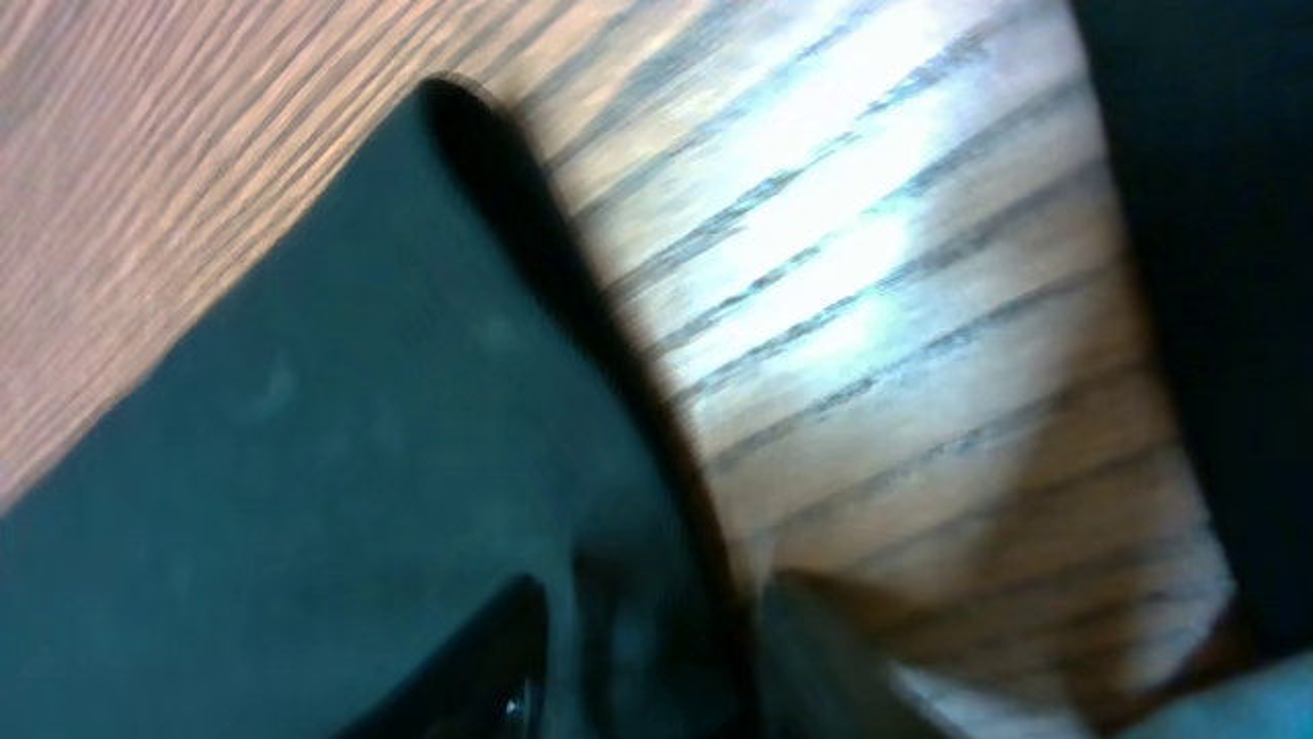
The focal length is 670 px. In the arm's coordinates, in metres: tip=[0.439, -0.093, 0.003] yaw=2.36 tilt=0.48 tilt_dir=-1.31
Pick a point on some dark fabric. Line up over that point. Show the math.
Dark fabric: at (1201, 64)
Where the gripper would land: (671, 583)
Offset right in the picture ≈ 0.056 m
Offset up in the picture ≈ 0.070 m
Picture right, in the arm's axes = (cos(yaw), sin(yaw)) = (cos(2.36), sin(2.36)) = (-0.710, 0.704)
Picture up, in the arm's axes = (-sin(yaw), cos(yaw)) = (-0.704, -0.710)
Move = offset right × picture right + offset up × picture up = 0.056 × (-0.710, 0.704) + 0.070 × (-0.704, -0.710) = (-0.089, -0.010) m
Goal = tip + move = (0.439, -0.093) + (-0.089, -0.010) = (0.350, -0.103) m
Distance to move = √((-0.089)² + (-0.010)²) = 0.090 m
Lined up to begin with (within 0.02 m)? 0.090 ≥ 0.02, so no
